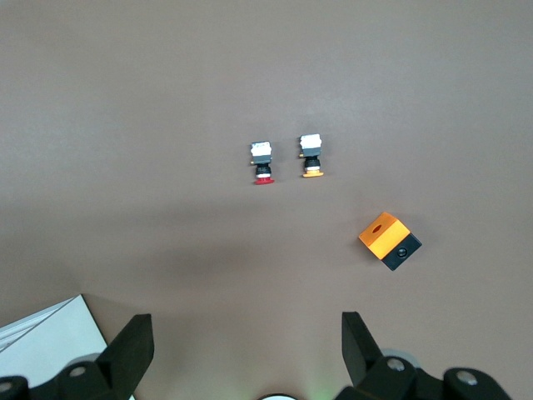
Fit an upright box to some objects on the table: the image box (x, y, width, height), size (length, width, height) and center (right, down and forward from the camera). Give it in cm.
1. orange and black block: [359, 212, 62, 59], [7.3, 7.1, 7.4], [22.2, 7.0, 59.4] cm
2. orange and black block: [300, 134, 24, 44], [7.6, 3.7, 2.8], [8.2, -8.2, 59.7] cm

